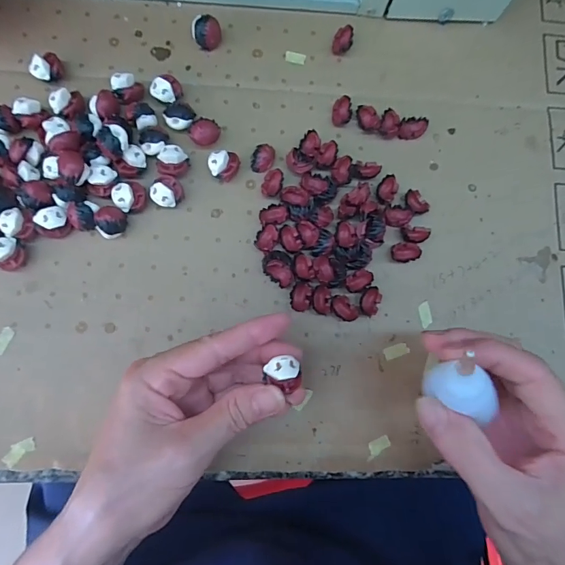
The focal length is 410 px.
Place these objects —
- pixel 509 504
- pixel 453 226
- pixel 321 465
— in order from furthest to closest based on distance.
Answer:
pixel 453 226
pixel 321 465
pixel 509 504

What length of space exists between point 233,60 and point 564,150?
0.821 ft

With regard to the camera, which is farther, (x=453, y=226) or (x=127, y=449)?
(x=453, y=226)

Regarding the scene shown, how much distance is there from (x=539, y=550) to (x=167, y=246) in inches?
9.92

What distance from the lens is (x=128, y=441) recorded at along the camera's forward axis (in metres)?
0.19

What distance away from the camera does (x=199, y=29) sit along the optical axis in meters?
0.28

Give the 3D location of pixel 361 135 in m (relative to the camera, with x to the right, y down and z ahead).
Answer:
(0.056, -0.105, 0.289)

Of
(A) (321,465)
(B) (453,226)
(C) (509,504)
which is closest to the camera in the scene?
(C) (509,504)

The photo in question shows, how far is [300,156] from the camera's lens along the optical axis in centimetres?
27.7

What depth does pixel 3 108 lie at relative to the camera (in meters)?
0.26

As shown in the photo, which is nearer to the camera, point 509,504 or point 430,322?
point 509,504

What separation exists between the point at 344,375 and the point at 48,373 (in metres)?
0.18

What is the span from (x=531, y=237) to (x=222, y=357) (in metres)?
0.23

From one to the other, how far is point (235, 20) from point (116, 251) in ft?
0.62

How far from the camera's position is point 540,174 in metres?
0.29

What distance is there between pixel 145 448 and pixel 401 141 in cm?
25.3

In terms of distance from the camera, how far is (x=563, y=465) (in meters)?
0.18

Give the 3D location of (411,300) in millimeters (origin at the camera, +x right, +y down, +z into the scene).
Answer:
(86, 12, 272)

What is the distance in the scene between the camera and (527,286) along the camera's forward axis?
0.28 m

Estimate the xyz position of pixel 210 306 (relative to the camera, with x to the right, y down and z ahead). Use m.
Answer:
(-0.047, 0.016, 0.261)

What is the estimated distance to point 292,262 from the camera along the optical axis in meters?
0.26

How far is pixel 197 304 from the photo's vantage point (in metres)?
0.26
